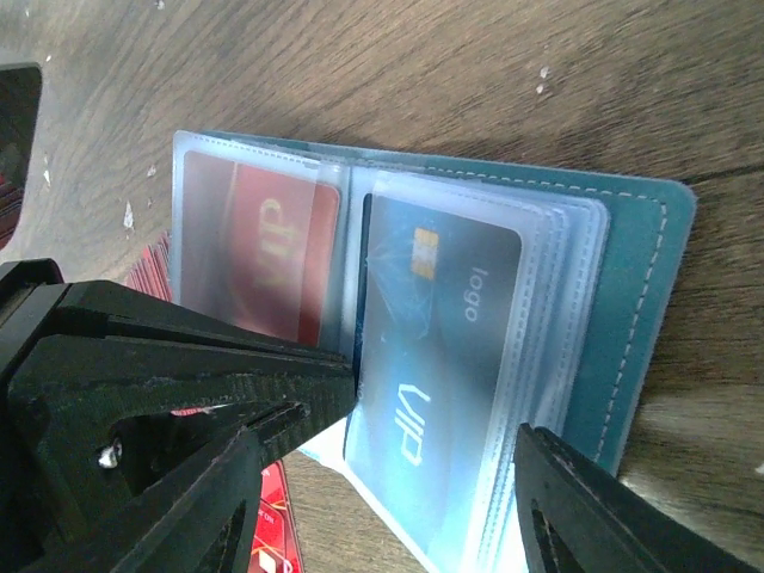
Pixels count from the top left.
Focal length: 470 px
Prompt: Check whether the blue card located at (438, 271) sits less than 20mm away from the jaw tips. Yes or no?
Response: No

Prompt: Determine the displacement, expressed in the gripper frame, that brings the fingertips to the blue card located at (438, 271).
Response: 11mm right / 30mm up / 24mm forward

